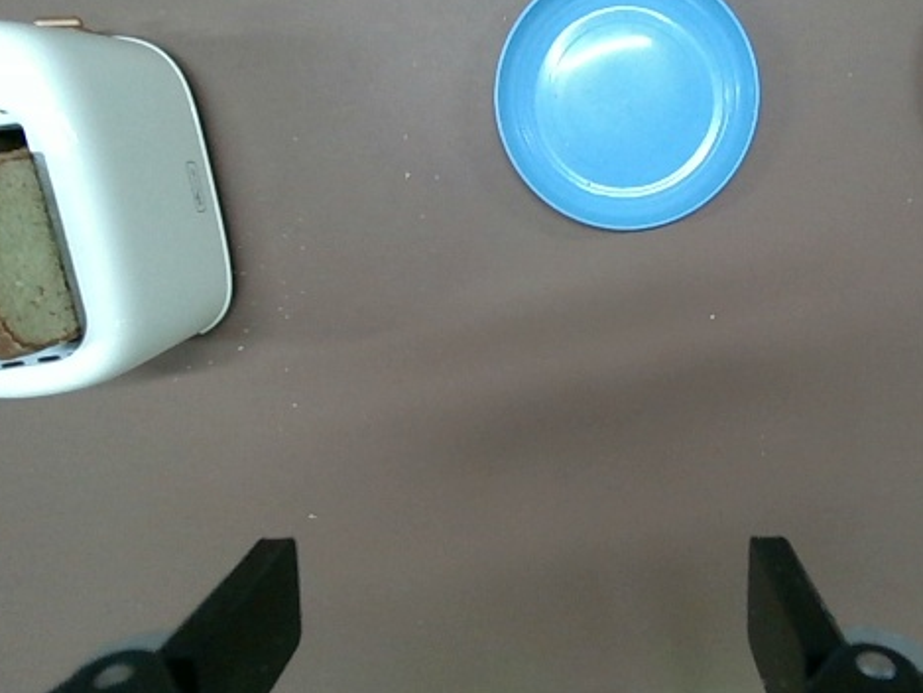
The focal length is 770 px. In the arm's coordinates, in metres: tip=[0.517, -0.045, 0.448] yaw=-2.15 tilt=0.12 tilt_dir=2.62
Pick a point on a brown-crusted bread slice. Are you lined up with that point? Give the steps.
Brown-crusted bread slice: pixel (2, 276)
Where the gripper would land: (557, 221)
Offset right in the image ~ -0.289 m
Offset up in the image ~ 0.012 m (measured in the arm's xy plane; from this camera angle, the point appears below the landing spot)
Image right, in the arm's axes = (cos(yaw), sin(yaw)) = (cos(-2.15), sin(-2.15)) = (-0.547, -0.837)
Image up, in the arm's axes = (-sin(yaw), cos(yaw)) = (0.837, -0.547)
Move = offset right * image right + offset up * image up = -0.289 * (-0.547, -0.837) + 0.012 * (0.837, -0.547) = (0.168, 0.235) m
Goal = tip + move = (0.517, -0.045) + (0.168, 0.235) = (0.685, 0.190) m
Distance to move = sqrt(0.168**2 + 0.235**2) = 0.289 m
Lined up (within 0.02 m)? 0.289 >= 0.02, so no
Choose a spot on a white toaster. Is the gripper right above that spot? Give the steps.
White toaster: pixel (103, 109)
Where the gripper would land: (557, 221)
Offset right in the image ~ -0.272 m
Offset up in the image ~ 0.097 m
Image right, in the arm's axes = (cos(yaw), sin(yaw)) = (cos(-2.15), sin(-2.15)) = (-0.547, -0.837)
Image up, in the arm's axes = (-sin(yaw), cos(yaw)) = (0.837, -0.547)
Move = offset right * image right + offset up * image up = -0.272 * (-0.547, -0.837) + 0.097 * (0.837, -0.547) = (0.230, 0.175) m
Goal = tip + move = (0.517, -0.045) + (0.230, 0.175) = (0.747, 0.130) m
Distance to move = sqrt(0.230**2 + 0.175**2) = 0.289 m
Lined up (within 0.02 m)? 0.289 >= 0.02, so no
